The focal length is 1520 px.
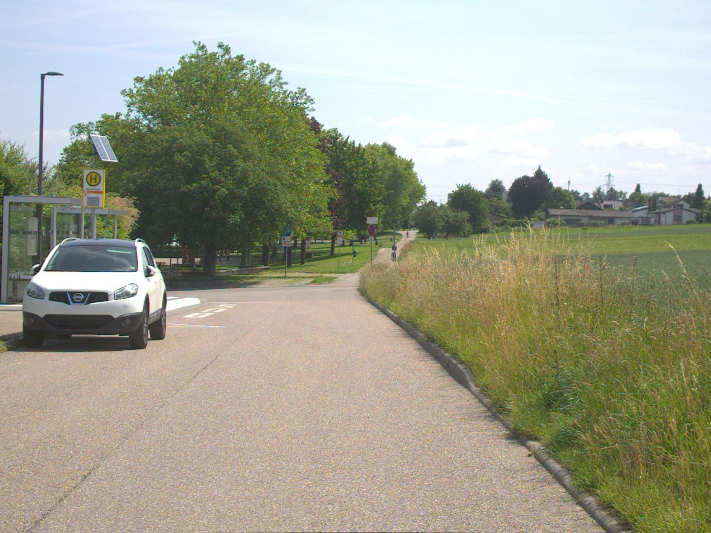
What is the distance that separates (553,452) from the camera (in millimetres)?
10463

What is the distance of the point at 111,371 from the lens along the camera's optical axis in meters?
17.9

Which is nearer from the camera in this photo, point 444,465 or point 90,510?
point 90,510

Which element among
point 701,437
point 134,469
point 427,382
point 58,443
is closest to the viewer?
point 701,437

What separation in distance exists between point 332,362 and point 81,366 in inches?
130

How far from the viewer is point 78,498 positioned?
8.99m

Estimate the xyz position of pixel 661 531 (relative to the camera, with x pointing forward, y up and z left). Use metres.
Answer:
(7.28, -1.26, -1.46)

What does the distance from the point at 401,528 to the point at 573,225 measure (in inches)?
314

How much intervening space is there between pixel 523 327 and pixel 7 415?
499 centimetres

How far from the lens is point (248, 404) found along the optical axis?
14277mm

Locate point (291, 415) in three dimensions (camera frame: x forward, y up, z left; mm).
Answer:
(13346, -1301, 561)

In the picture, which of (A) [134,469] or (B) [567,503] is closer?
(B) [567,503]

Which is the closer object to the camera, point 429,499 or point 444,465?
point 429,499

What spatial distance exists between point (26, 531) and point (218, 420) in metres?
5.02

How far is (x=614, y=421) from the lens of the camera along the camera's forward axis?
9.72 metres

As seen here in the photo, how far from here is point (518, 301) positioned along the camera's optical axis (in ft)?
53.4

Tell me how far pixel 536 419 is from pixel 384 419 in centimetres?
200

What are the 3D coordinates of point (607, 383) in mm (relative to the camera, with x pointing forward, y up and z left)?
(10253, -781, -1693)

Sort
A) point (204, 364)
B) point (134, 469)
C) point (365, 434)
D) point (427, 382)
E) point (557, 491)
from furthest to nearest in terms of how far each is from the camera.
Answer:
point (204, 364) > point (427, 382) > point (365, 434) > point (134, 469) > point (557, 491)

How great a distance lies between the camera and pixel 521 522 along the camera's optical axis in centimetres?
831

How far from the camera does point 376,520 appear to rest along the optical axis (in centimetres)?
839

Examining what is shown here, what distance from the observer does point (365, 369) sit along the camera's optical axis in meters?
18.6

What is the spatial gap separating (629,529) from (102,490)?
3353 mm
